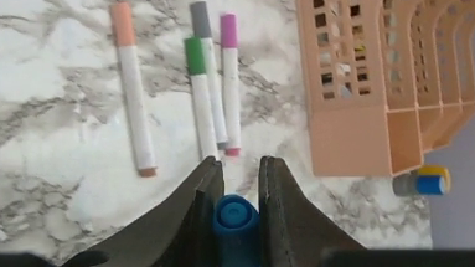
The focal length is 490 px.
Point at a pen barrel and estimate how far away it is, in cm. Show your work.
Location: (129, 57)
Edges: (126, 47), (147, 170)
Apparent span = √((147 - 126)² + (170 - 47)²) = 125 px
Real span ≈ 8.7 cm
Distance from the camera = focal length × real span / apparent span = 490 × 8.7 / 125 = 34.1 cm
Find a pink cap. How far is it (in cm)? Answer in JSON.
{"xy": [228, 19], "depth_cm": 42.2}
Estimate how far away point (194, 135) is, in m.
0.389
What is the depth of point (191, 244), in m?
0.082
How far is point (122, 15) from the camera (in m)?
0.334
